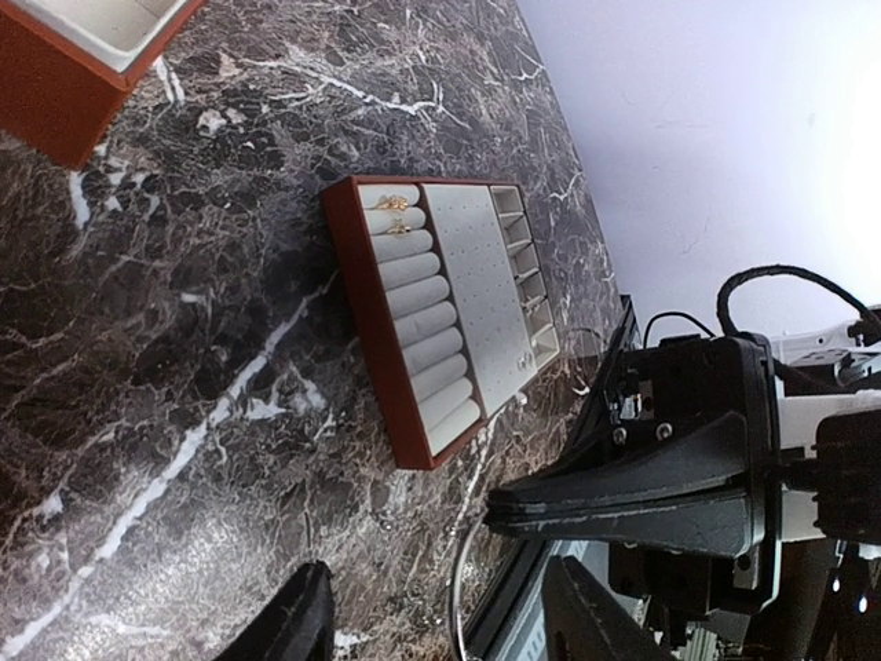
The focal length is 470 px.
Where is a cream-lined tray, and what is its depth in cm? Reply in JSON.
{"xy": [438, 258], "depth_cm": 27.3}
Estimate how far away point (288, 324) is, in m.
0.21
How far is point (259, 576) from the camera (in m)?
0.17
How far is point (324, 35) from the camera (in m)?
0.25
